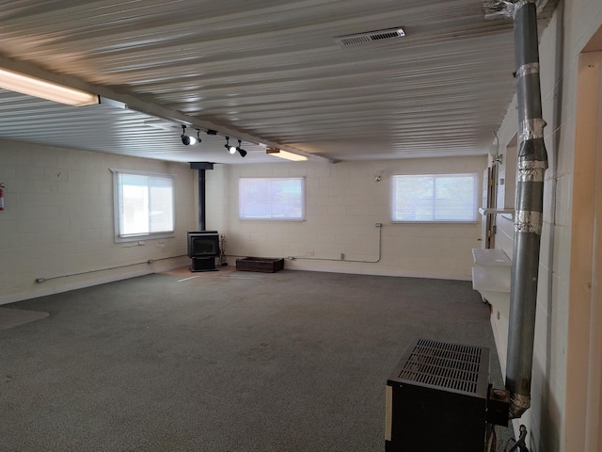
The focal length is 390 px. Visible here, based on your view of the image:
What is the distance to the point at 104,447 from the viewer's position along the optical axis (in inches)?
88.4

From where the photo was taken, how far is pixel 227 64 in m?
2.60

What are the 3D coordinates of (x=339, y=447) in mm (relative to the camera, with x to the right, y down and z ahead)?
(223, 1298, 2260)

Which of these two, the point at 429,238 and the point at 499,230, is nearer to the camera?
the point at 499,230

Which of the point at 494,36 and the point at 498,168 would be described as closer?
the point at 494,36

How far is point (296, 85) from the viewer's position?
304 cm

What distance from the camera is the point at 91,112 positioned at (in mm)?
3828

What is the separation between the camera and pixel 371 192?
791 cm

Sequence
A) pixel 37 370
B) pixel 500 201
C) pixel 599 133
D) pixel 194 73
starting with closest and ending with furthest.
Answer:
pixel 599 133 → pixel 194 73 → pixel 37 370 → pixel 500 201

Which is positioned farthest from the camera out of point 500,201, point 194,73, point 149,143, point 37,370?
point 149,143

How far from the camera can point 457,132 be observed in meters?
4.88

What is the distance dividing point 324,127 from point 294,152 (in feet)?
5.92

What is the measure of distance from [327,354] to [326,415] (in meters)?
1.05

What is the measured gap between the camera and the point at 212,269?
835 cm

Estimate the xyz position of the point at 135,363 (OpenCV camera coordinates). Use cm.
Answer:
(-146, 122, 342)

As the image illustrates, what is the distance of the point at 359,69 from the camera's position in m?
2.71

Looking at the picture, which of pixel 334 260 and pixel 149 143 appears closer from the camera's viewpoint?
pixel 149 143

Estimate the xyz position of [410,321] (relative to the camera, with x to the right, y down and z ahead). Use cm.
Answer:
(133, 116, 469)

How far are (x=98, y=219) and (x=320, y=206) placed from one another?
4.29 meters

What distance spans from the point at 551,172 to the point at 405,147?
4627mm

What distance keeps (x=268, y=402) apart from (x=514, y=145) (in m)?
3.06

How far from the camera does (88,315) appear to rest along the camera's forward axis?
16.2 feet

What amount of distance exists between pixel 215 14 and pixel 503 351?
331 cm
